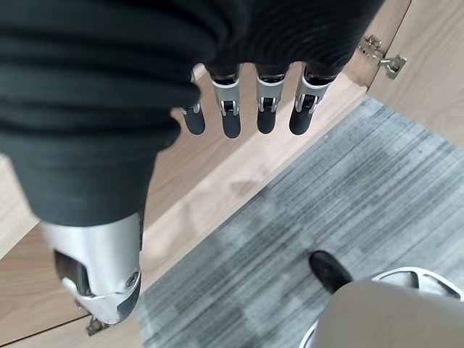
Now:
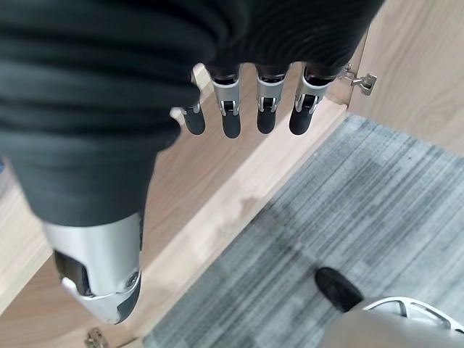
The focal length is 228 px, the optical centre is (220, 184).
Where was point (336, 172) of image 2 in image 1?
[345, 157]
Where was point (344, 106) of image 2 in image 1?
[364, 88]
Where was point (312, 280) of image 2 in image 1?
[306, 261]
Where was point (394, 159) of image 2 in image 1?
[404, 151]
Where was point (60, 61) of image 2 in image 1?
on the gripper
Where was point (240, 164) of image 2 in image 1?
[248, 138]
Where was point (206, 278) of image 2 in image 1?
[202, 249]
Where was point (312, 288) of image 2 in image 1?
[305, 269]
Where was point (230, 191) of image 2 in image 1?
[236, 165]
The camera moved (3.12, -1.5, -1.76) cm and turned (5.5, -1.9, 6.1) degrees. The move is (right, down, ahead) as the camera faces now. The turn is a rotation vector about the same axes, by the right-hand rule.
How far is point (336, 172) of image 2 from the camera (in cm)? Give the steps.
Same point in image 1: (345, 157)
Lens distortion: small
Corrected for the turn = (345, 157) rotated by (-5.5, 1.9, -6.1) degrees = (351, 165)
Parallax in x = 351 - 336 = 15 px
Pixels from centre = 351 - 220 = 131 px
Depth = (focal length * move right - pixels from centre * move ahead) / parallax = (228 * 3.12 - 131 * (-1.76)) / 15 = (711.36 - (-230.56)) / 15 = 941.92 / 15 = 62.8 cm
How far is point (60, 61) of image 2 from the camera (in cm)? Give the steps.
Same point in image 1: it moves with the camera, so can't triangulate
Estimated depth ≈ 4.2 cm
